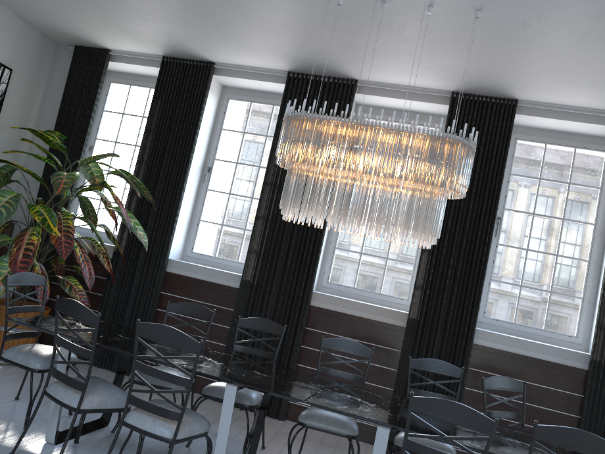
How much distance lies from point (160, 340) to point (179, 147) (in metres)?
3.30

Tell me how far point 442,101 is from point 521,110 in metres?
0.72

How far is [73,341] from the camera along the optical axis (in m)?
3.70

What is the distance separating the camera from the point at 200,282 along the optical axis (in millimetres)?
5882

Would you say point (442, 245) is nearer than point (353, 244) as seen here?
Yes

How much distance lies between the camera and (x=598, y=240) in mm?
5276

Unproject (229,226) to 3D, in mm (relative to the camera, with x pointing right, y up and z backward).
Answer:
(-783, 12, -6252)

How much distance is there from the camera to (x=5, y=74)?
5.98 metres

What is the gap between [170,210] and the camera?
5977mm

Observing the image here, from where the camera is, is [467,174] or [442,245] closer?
[467,174]

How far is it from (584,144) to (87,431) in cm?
485

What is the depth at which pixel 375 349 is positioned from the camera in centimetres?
535

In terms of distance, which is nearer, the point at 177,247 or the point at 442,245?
the point at 442,245

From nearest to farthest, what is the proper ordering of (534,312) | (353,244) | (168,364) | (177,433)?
(177,433) → (168,364) → (534,312) → (353,244)

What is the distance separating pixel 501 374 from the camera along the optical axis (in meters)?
5.04

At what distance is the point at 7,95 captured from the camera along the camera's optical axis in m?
6.13

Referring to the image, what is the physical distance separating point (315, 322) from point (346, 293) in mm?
493

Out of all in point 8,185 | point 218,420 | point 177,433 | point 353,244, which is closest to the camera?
point 177,433

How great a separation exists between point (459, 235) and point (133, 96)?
407 centimetres

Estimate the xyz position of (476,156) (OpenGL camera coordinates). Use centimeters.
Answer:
(158, 64, -526)

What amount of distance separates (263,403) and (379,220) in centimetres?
153

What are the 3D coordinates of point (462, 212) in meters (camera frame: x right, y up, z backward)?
(1.45, 0.13, -5.24)

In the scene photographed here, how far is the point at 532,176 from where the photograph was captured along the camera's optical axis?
553 centimetres
